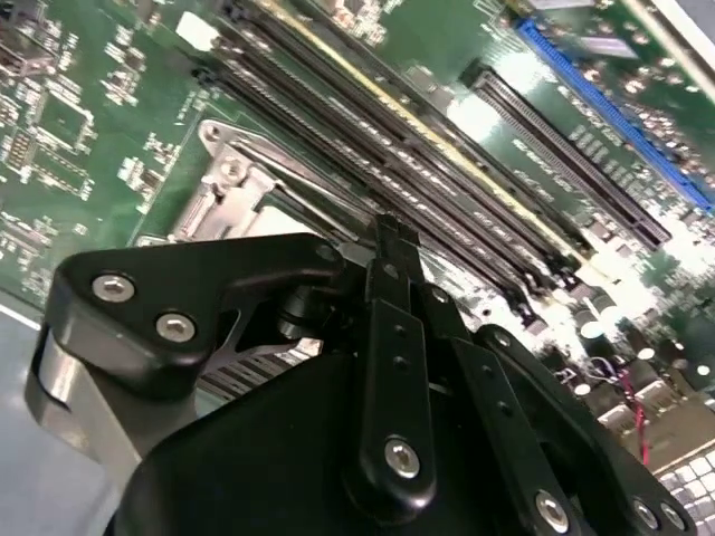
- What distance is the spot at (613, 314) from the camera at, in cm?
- Approximately 16.9 centimeters
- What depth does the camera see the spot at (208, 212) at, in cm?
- Approximately 16.0 centimeters
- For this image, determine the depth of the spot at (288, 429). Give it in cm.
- Approximately 6.9 centimeters
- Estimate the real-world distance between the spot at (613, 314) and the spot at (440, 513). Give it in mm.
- Approximately 136 millimeters
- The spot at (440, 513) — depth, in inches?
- Approximately 2.6 inches
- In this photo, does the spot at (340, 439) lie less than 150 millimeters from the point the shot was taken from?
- Yes
